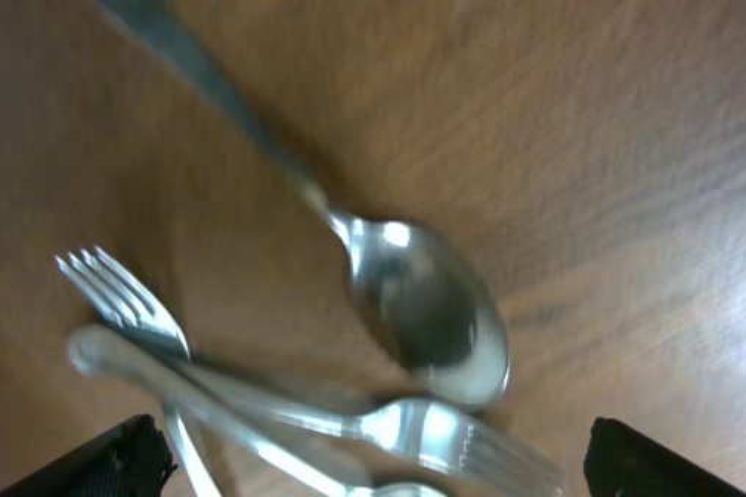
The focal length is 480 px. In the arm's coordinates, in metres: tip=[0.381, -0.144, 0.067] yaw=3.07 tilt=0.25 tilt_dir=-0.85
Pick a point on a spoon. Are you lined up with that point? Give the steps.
Spoon: pixel (421, 298)
Where the gripper would land: (413, 311)
Offset right in the picture: about 0.003 m
Offset up in the picture: about 0.004 m
Picture right, in the arm's axes = (cos(yaw), sin(yaw)) = (cos(3.07), sin(3.07)) = (-0.997, 0.072)
Picture up, in the arm's axes = (-sin(yaw), cos(yaw)) = (-0.072, -0.997)
Move = offset right * picture right + offset up * picture up = 0.003 * (-0.997, 0.072) + 0.004 * (-0.072, -0.997) = (-0.003, -0.004) m
Goal = tip + move = (0.381, -0.144) + (-0.003, -0.004) = (0.378, -0.148) m
Length of the move = sqrt((-0.003)^2 + (-0.004)^2) = 0.005 m
Lined up (within 0.02 m)? 0.005 < 0.02, so yes
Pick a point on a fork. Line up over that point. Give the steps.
Fork: pixel (424, 431)
Where the gripper would land: (413, 311)
Offset right in the picture: about 0.005 m
Offset up in the picture: about -0.048 m
Picture right, in the arm's axes = (cos(yaw), sin(yaw)) = (cos(3.07), sin(3.07)) = (-0.997, 0.072)
Picture up, in the arm's axes = (-sin(yaw), cos(yaw)) = (-0.072, -0.997)
Move = offset right * picture right + offset up * picture up = 0.005 * (-0.997, 0.072) + (-0.048) * (-0.072, -0.997) = (-0.002, 0.048) m
Goal = tip + move = (0.381, -0.144) + (-0.002, 0.048) = (0.379, -0.096) m
Length of the move = sqrt((-0.002)^2 + 0.048^2) = 0.048 m
Already lined up (within 0.02 m)? 0.048 >= 0.02, so no
